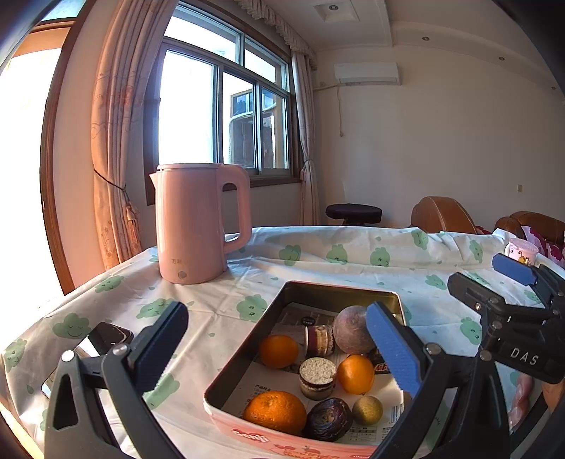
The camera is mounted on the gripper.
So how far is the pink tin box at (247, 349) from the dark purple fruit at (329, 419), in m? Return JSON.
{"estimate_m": 0.099}

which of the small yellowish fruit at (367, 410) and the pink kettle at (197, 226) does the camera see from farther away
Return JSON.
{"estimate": "pink kettle"}

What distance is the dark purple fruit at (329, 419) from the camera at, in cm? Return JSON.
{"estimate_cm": 11.2}

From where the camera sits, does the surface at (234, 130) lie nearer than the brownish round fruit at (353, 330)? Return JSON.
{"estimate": false}

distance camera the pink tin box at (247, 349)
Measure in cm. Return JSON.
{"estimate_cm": 18.2}

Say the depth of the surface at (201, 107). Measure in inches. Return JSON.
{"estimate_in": 48.3}

